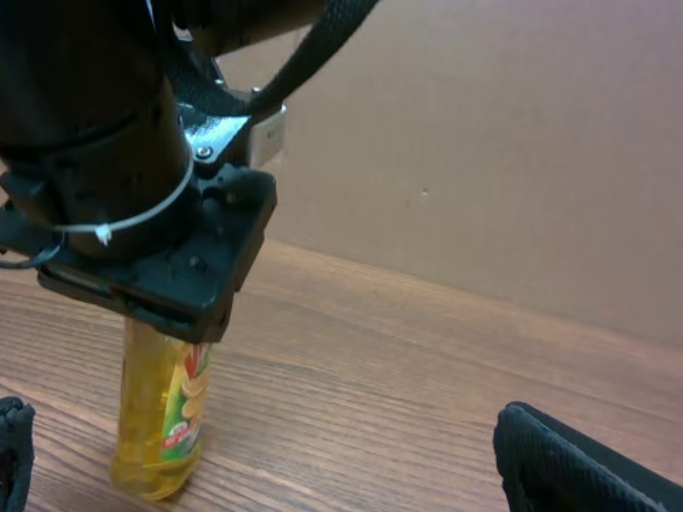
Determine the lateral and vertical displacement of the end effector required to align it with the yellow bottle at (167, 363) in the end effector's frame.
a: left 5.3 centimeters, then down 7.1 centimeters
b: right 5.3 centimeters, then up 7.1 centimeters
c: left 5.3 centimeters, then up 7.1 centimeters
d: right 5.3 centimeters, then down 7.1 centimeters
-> a
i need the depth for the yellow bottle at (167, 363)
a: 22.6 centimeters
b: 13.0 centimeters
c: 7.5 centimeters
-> a
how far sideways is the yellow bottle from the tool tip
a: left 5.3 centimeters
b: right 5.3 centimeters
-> a
